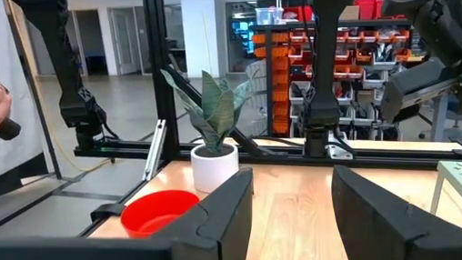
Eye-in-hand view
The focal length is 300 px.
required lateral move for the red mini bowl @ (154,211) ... Left.
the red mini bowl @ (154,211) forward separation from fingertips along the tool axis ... 31.7 cm.
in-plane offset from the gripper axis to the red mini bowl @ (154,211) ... 19.1 cm left and 24.8 cm down.
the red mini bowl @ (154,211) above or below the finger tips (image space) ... Below.
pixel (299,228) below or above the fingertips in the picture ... Below.
